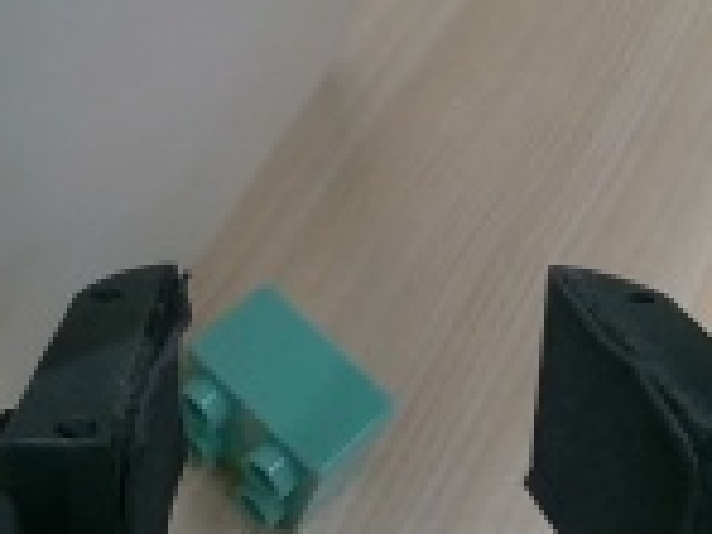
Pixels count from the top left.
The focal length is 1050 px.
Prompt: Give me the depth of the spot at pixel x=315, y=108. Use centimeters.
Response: 24.4 cm

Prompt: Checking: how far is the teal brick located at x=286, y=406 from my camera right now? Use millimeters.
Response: 170 mm

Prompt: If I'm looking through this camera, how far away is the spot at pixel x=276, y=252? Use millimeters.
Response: 222 mm

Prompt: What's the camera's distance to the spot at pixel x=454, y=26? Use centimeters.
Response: 26.6 cm

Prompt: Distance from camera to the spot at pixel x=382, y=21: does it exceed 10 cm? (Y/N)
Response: Y

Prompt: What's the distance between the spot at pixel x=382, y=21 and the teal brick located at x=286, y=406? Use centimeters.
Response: 12.6 cm

